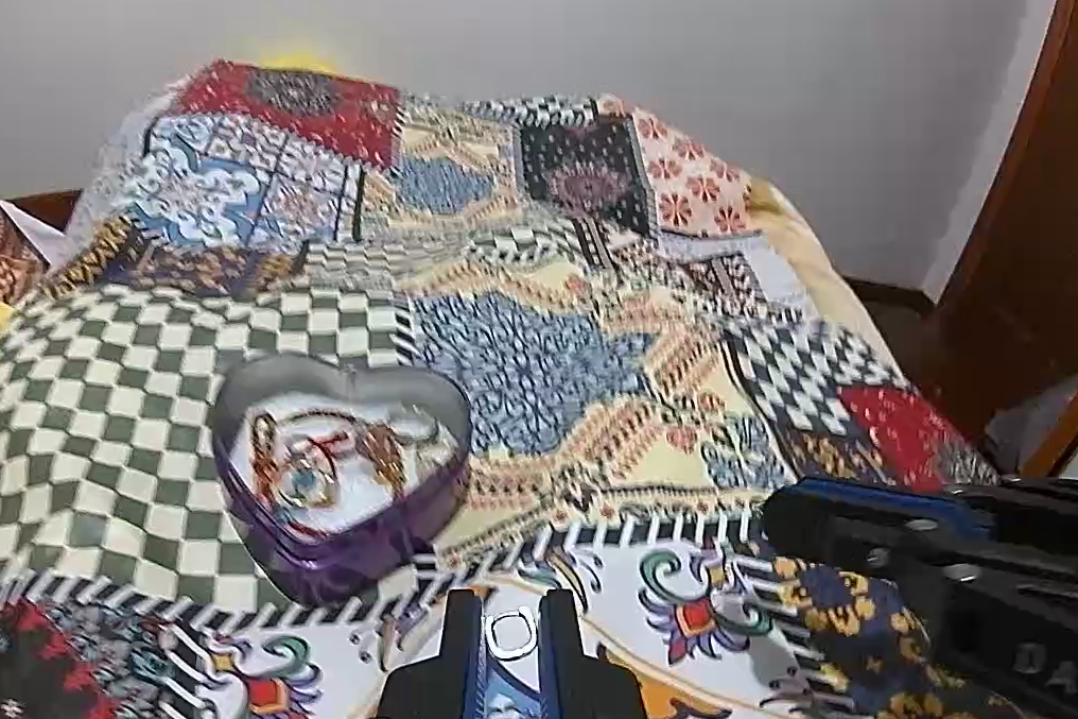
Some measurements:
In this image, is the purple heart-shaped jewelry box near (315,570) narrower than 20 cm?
yes

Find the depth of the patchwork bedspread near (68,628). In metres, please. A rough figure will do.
Estimated at 0.17 m.

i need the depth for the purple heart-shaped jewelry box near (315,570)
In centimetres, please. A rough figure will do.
It's about 21 cm away.

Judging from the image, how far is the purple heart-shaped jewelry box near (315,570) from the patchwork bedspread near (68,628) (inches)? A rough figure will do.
It's about 3 in.

